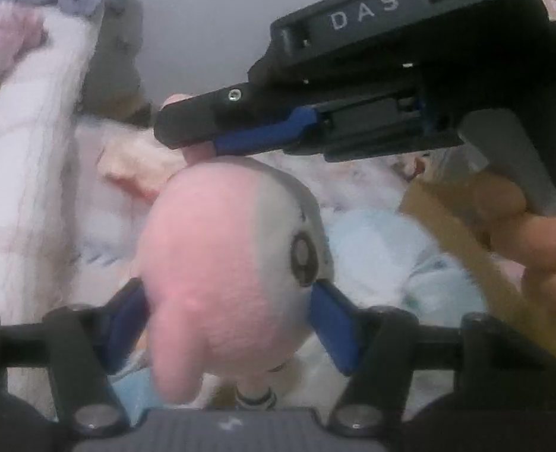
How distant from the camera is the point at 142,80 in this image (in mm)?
1930

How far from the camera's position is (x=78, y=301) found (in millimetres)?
365

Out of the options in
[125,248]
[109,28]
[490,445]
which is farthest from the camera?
[109,28]

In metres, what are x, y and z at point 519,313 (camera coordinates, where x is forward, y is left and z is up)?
(0.351, -0.217, -0.081)

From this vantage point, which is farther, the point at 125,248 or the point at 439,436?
the point at 125,248

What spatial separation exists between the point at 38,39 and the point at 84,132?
17.44 inches

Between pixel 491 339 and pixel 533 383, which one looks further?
pixel 491 339

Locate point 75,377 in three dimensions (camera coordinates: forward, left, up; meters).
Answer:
(0.070, 0.035, -0.028)

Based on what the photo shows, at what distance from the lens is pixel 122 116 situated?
1514 mm

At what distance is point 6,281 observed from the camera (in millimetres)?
292

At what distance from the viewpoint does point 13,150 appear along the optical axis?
439mm

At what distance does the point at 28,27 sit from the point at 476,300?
3.174ft

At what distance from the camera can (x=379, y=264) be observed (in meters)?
0.37

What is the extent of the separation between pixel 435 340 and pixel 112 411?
0.219ft

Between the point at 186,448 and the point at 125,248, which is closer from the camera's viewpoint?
the point at 186,448

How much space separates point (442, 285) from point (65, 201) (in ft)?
1.35

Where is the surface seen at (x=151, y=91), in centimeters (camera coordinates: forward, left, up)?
(197.3, 59.5, 63.6)

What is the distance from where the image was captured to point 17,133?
47.5cm

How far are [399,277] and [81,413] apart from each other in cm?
32.6

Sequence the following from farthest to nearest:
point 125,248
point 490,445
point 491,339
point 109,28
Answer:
point 109,28 → point 125,248 → point 491,339 → point 490,445

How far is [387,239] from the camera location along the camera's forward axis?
0.39 meters

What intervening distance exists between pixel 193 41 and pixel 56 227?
1750mm

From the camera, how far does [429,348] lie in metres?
0.09
